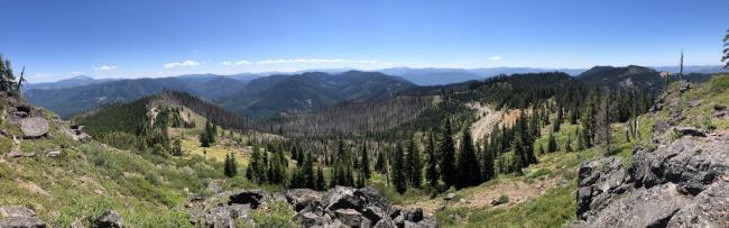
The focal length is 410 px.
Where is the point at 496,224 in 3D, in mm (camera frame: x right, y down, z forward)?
(9652, 8050, 30297)

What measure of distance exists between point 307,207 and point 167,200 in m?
12.5

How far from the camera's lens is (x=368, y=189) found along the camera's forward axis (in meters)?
28.8

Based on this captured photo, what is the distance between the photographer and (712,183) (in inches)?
597

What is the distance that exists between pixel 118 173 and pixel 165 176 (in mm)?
9852

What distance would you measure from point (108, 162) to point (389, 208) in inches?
967

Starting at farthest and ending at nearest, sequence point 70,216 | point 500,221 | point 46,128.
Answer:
point 46,128 → point 500,221 → point 70,216

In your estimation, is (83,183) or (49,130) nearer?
(83,183)

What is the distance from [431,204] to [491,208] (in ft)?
44.9

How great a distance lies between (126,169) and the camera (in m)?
36.5

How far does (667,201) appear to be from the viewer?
52.1ft

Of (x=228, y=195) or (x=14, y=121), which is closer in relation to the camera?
(x=228, y=195)

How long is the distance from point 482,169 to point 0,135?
70.5 metres

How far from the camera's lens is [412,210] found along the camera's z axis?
29.6m

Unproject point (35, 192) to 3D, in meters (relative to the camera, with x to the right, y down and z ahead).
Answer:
(-16.60, 3.96, 20.86)

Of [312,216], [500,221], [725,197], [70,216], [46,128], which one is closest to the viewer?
[725,197]

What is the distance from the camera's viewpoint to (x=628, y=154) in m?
33.9

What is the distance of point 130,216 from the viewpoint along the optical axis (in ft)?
61.2

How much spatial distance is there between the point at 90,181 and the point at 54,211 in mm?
10755

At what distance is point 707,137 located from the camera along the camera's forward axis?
19531 mm

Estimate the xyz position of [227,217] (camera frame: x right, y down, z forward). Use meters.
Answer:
(-6.84, 5.13, 20.58)

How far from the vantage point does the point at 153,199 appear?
29.6 m
